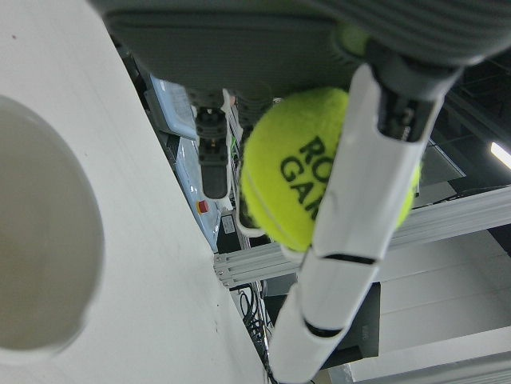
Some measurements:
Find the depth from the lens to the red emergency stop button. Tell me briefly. Estimated at 85.1 cm.
